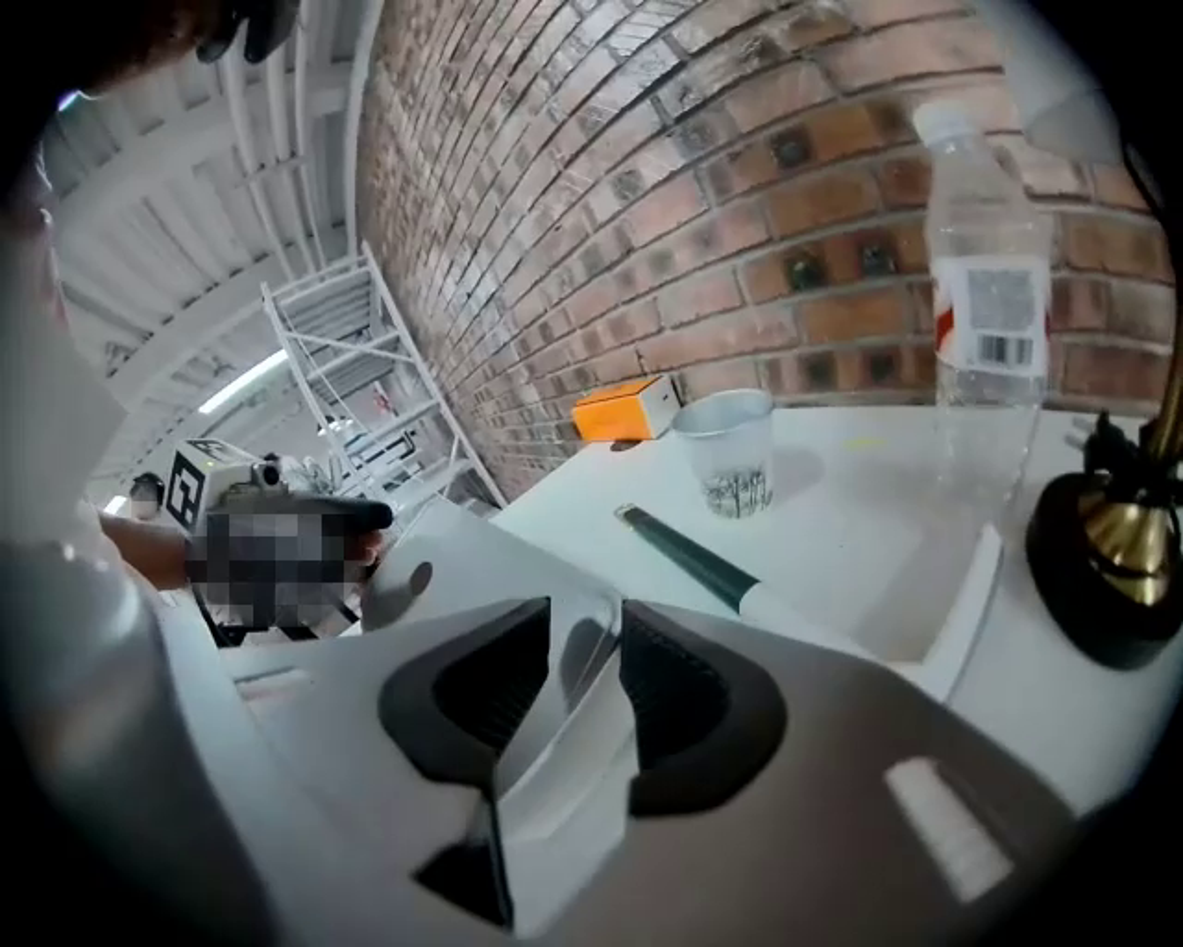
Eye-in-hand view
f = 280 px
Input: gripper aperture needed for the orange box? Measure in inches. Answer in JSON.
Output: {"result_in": 3.2}
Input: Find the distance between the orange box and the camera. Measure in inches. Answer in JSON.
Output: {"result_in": 15.8}
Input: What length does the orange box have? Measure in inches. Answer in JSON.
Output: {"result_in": 7.1}
